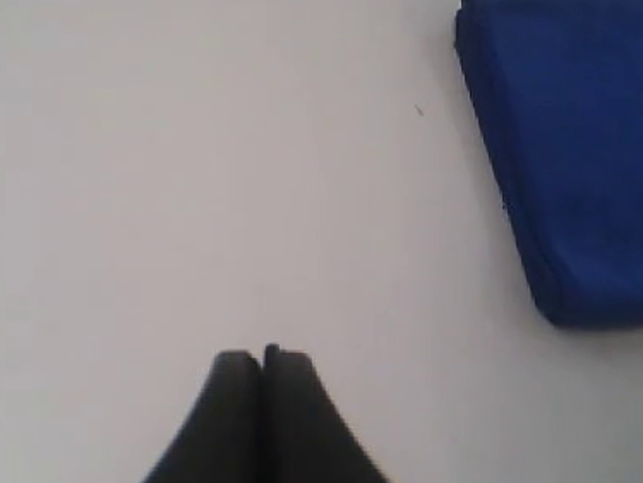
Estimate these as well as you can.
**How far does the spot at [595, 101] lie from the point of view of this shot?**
Approx. 39.2 centimetres.

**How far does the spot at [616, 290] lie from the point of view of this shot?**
Approx. 34.7 centimetres.

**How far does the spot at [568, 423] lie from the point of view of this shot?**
Approx. 33.8 centimetres.

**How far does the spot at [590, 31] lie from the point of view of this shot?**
Approx. 40.9 centimetres.

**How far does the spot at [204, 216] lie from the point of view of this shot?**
Approx. 36.6 centimetres.

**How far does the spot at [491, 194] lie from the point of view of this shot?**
Approx. 38.5 centimetres.

